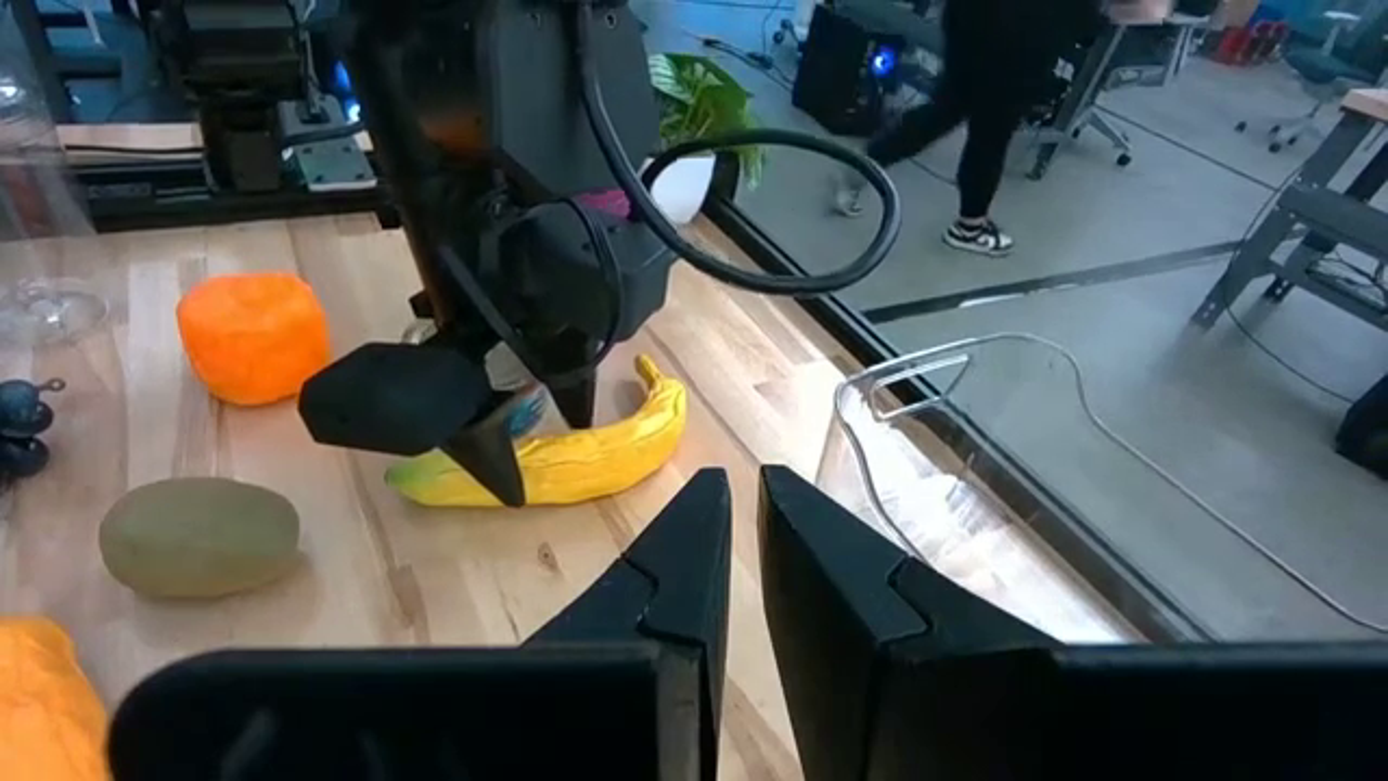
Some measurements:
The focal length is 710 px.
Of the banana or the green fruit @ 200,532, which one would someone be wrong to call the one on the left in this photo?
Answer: the banana
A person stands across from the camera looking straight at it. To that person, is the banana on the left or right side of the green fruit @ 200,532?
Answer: left
